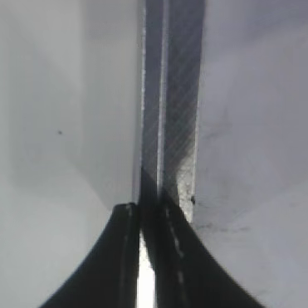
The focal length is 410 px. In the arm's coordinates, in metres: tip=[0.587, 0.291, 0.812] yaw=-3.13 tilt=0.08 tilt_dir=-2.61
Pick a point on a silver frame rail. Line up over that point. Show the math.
Silver frame rail: pixel (177, 66)
Going straight down, the gripper lands at: (147, 233)
Gap right in the picture ~ 0.008 m
Gap up in the picture ~ 0.053 m
Picture right, in the arm's axes = (cos(yaw), sin(yaw)) = (cos(-3.13), sin(-3.13)) = (-1.000, -0.012)
Picture up, in the arm's axes = (-sin(yaw), cos(yaw)) = (0.012, -1.000)
Move = gap right * picture right + gap up * picture up = 0.008 * (-1.000, -0.012) + 0.053 * (0.012, -1.000) = (-0.007, -0.053) m
New position = tip + move = (0.587, 0.291) + (-0.007, -0.053) = (0.580, 0.238) m
Length of the move = sqrt((-0.007)**2 + (-0.053)**2) = 0.053 m
Lined up to begin with (within 0.02 m)? 0.053 >= 0.02, so no
